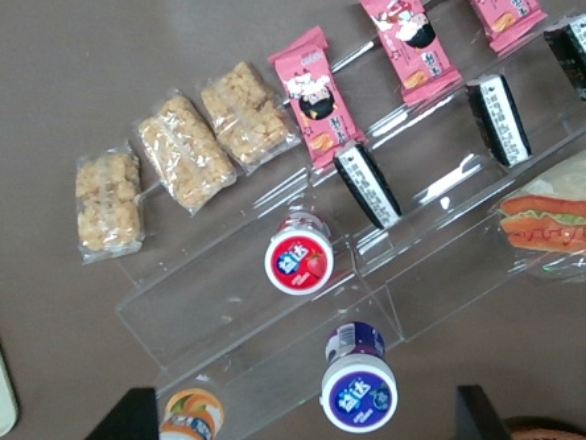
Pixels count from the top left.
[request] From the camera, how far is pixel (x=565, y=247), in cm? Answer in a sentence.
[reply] The camera sees pixel (x=565, y=247) at a depth of 34.9 cm.
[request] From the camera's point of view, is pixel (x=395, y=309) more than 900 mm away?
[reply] no
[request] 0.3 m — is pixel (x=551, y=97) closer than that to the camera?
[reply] no
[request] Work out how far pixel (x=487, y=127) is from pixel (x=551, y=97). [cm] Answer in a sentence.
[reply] The distance separating pixel (x=487, y=127) and pixel (x=551, y=97) is roughly 16.6 cm.
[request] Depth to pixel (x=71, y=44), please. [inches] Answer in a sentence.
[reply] In this image, the depth of pixel (x=71, y=44) is roughly 22.0 in.
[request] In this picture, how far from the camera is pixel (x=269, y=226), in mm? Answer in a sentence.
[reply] From the viewpoint of this photo, pixel (x=269, y=226) is 579 mm away.
